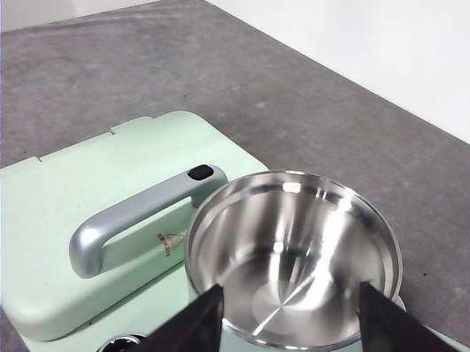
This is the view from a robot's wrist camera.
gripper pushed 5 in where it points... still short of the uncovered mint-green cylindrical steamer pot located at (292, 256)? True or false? True
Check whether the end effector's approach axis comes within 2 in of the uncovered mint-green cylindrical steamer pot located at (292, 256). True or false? False
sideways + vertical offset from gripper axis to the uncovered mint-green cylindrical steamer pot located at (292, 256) 0.1 in right, 4.2 in down
